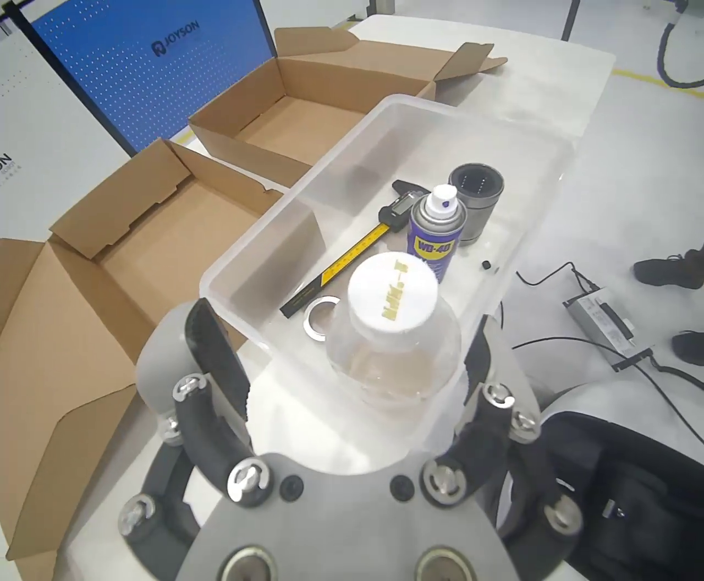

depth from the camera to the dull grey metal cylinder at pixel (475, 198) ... 24.1 centimeters.
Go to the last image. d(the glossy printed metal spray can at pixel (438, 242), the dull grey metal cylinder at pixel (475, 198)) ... 7.1 centimeters.
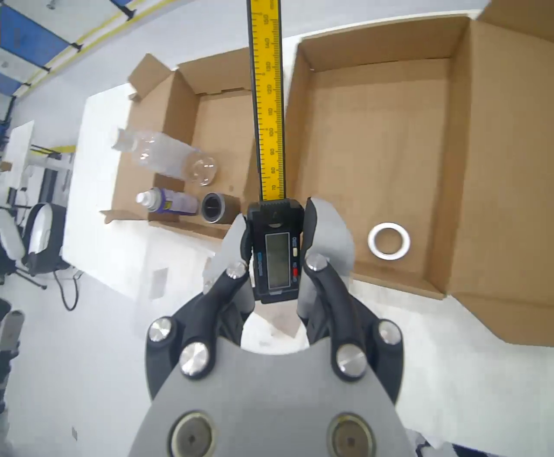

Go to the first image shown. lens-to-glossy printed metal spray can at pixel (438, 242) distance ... 21.4 centimeters.
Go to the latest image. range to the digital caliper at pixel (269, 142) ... 11.3 centimeters.
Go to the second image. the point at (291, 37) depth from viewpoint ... 36.9 centimeters.
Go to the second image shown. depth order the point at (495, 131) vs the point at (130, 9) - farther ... The point at (130, 9).
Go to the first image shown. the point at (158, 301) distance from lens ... 33.1 centimeters.
